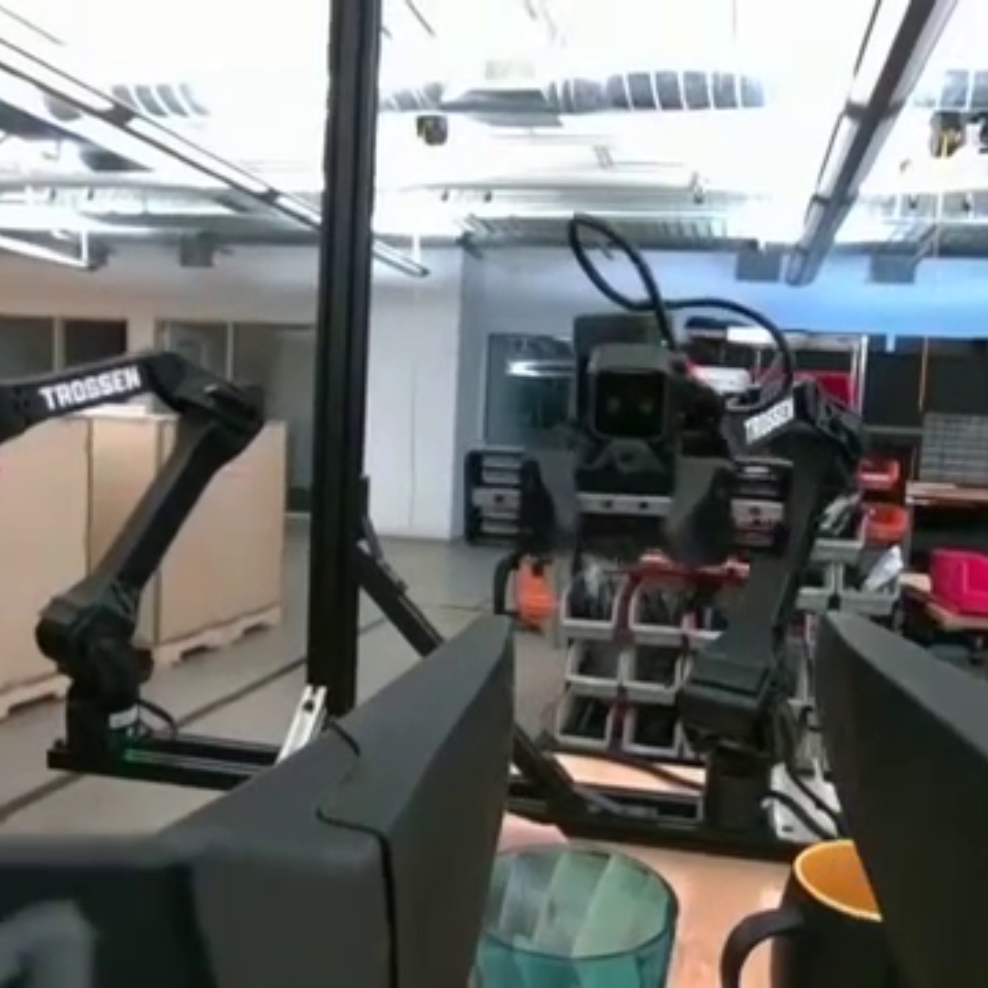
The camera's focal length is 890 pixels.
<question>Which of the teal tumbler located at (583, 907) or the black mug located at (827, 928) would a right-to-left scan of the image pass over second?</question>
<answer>the teal tumbler</answer>
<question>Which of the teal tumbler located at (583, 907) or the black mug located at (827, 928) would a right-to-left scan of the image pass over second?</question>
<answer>the teal tumbler</answer>
